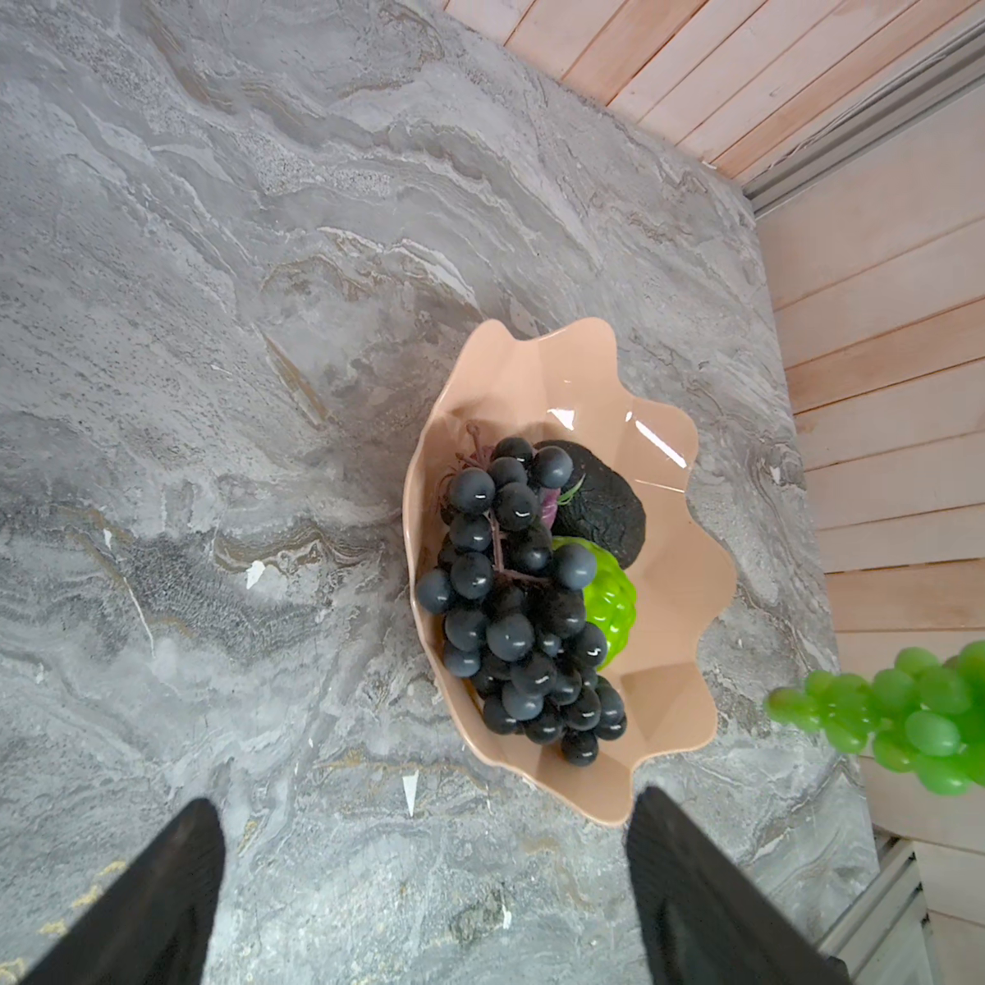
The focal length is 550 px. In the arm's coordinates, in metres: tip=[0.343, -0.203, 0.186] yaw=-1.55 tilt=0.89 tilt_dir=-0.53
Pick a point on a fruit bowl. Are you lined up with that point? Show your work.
Fruit bowl: at (542, 387)
Going straight down, the gripper lands at: (196, 731)
Gap right in the image ~ 0.176 m
Gap up in the image ~ 0.177 m
Image right, in the arm's axes = (cos(yaw), sin(yaw)) = (cos(-1.55), sin(-1.55)) = (0.021, -1.000)
Image up, in the arm's axes = (-sin(yaw), cos(yaw)) = (1.000, 0.021)
Move = gap right * image right + gap up * image up = 0.176 * (0.021, -1.000) + 0.177 * (1.000, 0.021) = (0.181, -0.172) m
New position = tip + move = (0.343, -0.203) + (0.181, -0.172) = (0.524, -0.375) m
Distance to move = sqrt(0.181**2 + (-0.172)**2) = 0.250 m
Lined up (within 0.02 m)? 0.250 >= 0.02, so no
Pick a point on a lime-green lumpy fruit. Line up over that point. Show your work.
Lime-green lumpy fruit: at (607, 597)
Going straight down, the gripper lands at: (196, 731)
Gap right in the image ~ 0.173 m
Gap up in the image ~ 0.054 m
Image right, in the arm's axes = (cos(yaw), sin(yaw)) = (cos(-1.55), sin(-1.55)) = (0.021, -1.000)
Image up, in the arm's axes = (-sin(yaw), cos(yaw)) = (1.000, 0.021)
Move = gap right * image right + gap up * image up = 0.173 * (0.021, -1.000) + 0.054 * (1.000, 0.021) = (0.058, -0.172) m
New position = tip + move = (0.343, -0.203) + (0.058, -0.172) = (0.401, -0.375) m
Distance to move = sqrt(0.058**2 + (-0.172)**2) = 0.182 m
Lined up before the move (within 0.02 m)? 0.182 >= 0.02, so no
